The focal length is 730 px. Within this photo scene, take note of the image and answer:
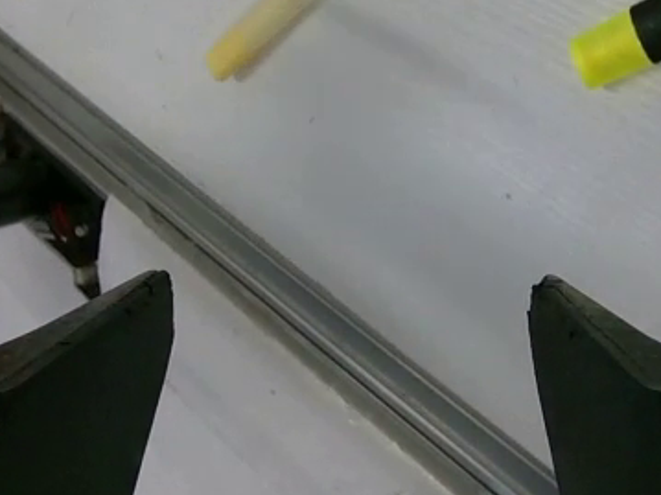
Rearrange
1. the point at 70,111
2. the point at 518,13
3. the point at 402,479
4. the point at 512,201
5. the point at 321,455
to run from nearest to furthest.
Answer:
the point at 518,13 < the point at 512,201 < the point at 402,479 < the point at 321,455 < the point at 70,111

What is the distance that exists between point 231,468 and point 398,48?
422mm

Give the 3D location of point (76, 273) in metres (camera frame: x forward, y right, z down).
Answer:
(0.749, -0.255, 0.025)

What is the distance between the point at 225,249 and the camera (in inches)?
22.90

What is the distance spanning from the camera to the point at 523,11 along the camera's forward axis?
343mm

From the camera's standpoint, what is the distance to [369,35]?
413mm

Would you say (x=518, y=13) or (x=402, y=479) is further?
(x=402, y=479)

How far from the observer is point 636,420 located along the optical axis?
8.6 centimetres

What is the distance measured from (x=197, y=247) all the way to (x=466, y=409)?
27.1 centimetres

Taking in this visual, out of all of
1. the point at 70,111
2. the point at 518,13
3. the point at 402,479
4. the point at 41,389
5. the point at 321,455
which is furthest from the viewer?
the point at 70,111

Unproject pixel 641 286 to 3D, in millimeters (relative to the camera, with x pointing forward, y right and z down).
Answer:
(345, 152, 19)

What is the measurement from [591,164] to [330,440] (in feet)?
0.979

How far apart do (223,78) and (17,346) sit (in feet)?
1.340

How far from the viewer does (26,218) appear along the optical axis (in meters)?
0.713

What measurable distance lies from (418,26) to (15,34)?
48.4 cm

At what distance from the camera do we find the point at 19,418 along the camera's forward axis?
0.298 ft

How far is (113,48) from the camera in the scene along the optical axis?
1.962 feet

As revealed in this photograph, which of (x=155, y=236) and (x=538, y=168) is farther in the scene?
(x=155, y=236)

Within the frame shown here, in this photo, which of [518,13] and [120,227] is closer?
[518,13]

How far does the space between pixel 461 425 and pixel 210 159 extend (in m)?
0.265

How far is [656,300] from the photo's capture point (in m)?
0.342

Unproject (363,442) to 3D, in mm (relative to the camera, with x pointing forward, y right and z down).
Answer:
(518, 24, 136)

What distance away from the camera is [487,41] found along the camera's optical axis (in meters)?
0.362
